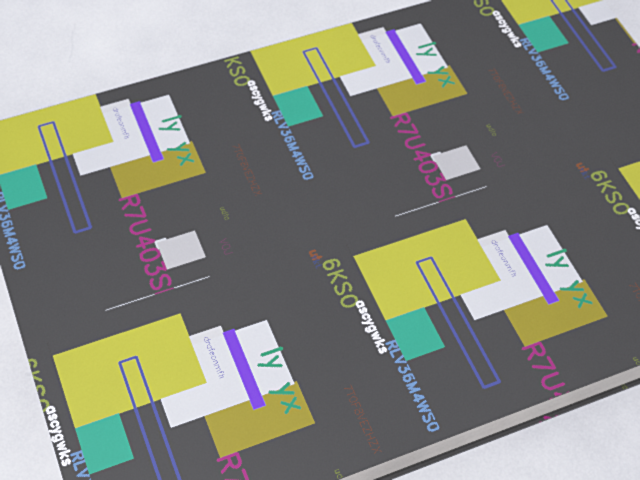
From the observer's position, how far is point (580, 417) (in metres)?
0.301

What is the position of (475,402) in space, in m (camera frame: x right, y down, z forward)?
(0.040, 0.042, 0.286)

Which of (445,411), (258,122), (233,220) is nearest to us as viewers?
(445,411)

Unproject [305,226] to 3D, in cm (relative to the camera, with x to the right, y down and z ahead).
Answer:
(-0.4, -0.4, 31.6)

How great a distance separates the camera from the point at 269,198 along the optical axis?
32.1 cm

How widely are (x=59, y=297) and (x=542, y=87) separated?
6.34 inches

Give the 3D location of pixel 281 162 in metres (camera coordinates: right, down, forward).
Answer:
(-0.011, -0.023, 0.328)

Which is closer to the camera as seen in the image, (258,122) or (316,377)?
(316,377)

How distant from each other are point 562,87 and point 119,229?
0.144 m

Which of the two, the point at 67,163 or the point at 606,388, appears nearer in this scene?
the point at 606,388

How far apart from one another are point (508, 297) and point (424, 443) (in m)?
0.050

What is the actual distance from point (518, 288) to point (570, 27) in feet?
0.341

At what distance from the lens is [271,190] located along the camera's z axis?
322 mm

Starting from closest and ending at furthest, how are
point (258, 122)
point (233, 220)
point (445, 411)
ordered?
point (445, 411)
point (233, 220)
point (258, 122)

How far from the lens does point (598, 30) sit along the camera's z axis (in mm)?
362

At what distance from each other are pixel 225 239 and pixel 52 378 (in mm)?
61

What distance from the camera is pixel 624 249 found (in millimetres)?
314

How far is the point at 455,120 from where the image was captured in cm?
33.9

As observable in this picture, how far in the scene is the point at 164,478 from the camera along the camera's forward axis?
0.894 feet

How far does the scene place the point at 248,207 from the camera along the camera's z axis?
1.046 feet

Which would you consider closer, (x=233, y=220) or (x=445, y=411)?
(x=445, y=411)

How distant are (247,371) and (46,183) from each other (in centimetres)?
8.5

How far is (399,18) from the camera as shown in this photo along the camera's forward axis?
363mm
